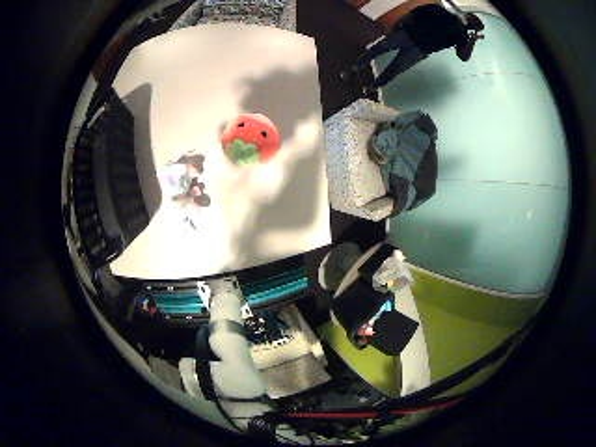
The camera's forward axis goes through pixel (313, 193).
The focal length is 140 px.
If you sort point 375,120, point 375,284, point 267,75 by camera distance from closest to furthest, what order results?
1. point 267,75
2. point 375,284
3. point 375,120

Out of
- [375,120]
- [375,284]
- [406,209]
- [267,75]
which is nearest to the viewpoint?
[267,75]

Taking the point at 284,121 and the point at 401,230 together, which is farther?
the point at 401,230

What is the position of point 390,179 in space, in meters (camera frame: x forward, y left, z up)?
(1.079, -0.624, 0.085)

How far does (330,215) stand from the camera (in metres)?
1.410

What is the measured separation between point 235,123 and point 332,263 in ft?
5.114

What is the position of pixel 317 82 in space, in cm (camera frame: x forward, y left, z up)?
(40.8, -0.8, 36.9)

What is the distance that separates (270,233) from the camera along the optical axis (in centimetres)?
36.2

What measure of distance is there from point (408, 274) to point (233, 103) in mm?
1338

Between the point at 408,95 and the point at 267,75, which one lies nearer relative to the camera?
the point at 267,75

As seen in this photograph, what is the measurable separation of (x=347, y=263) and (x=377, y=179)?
107.8 centimetres

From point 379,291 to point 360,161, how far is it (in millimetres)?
918

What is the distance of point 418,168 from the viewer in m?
0.986

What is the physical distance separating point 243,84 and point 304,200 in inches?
14.76

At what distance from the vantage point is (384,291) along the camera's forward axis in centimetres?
79.8

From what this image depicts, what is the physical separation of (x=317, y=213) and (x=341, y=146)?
0.692 meters

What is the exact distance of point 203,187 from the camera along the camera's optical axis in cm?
27.4

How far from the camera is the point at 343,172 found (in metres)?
1.009

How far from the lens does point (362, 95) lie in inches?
64.21

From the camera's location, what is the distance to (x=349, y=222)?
5.059 feet

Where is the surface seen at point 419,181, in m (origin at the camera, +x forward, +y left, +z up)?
(0.989, -0.869, 0.069)

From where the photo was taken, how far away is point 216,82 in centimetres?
25.8

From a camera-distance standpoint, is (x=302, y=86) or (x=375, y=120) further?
(x=375, y=120)
